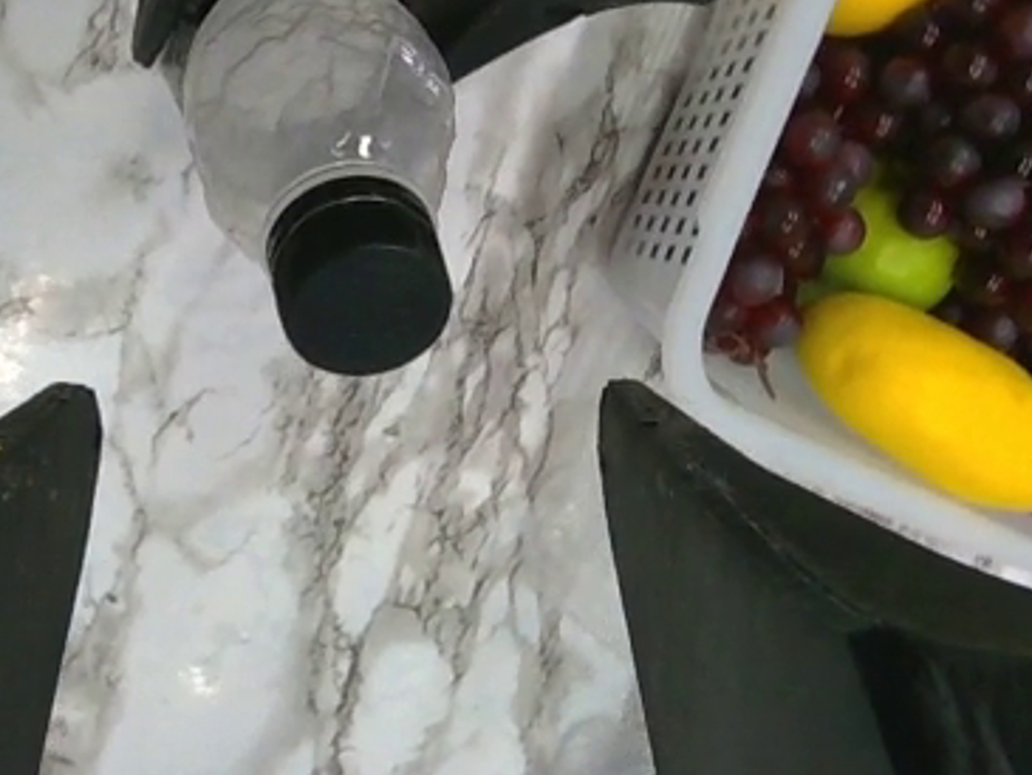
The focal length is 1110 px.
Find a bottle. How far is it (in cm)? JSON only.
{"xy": [309, 80], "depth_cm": 20.6}
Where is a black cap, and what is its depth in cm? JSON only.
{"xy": [360, 272], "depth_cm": 17.8}
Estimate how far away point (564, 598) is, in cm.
48.4
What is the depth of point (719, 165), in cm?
35.0
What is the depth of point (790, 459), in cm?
37.9
